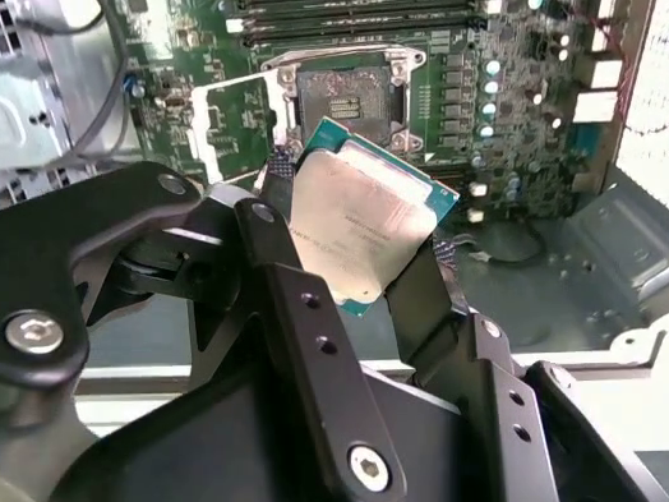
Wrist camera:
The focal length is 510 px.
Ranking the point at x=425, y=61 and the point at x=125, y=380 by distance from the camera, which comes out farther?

point at x=425, y=61

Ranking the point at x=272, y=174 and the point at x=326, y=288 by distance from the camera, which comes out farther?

point at x=272, y=174

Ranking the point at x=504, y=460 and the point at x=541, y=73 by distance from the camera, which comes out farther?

point at x=541, y=73

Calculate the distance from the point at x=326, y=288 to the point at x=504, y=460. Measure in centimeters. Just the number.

4.0

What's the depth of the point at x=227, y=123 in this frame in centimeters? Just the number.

33.9

